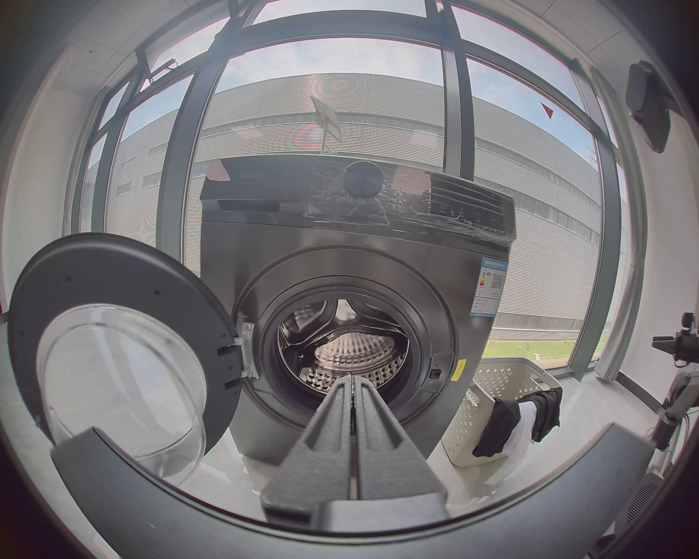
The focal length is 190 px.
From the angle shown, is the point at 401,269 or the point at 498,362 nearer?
the point at 401,269

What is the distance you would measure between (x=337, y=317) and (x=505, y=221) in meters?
0.530

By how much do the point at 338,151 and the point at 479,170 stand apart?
26.07 inches

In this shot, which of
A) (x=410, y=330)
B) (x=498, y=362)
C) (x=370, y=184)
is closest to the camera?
(x=370, y=184)

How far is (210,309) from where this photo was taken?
252 millimetres

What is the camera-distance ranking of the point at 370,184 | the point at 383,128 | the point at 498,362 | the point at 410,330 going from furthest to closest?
the point at 383,128, the point at 498,362, the point at 410,330, the point at 370,184

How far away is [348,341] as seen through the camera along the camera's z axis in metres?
0.645

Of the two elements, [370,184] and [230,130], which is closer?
[370,184]

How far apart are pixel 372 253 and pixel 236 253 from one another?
0.764 feet

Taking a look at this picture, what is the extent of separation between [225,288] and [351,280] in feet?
0.760

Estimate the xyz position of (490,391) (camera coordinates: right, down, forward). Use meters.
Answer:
(0.610, 0.480, 0.616)

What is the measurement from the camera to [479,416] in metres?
0.407

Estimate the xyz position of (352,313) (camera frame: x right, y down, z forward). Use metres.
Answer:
(0.015, 0.110, 0.614)

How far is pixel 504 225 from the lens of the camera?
0.269 meters

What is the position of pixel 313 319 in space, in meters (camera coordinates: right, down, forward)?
(-0.118, 0.135, 0.629)

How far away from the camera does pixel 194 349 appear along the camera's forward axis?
23.4 cm

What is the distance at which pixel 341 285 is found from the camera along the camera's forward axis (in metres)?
0.310

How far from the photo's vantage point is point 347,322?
63.3cm

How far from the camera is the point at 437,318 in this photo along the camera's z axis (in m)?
0.315

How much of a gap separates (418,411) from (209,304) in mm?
467

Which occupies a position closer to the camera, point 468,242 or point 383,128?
point 468,242

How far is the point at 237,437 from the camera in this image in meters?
0.397

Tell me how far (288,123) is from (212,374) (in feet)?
3.532
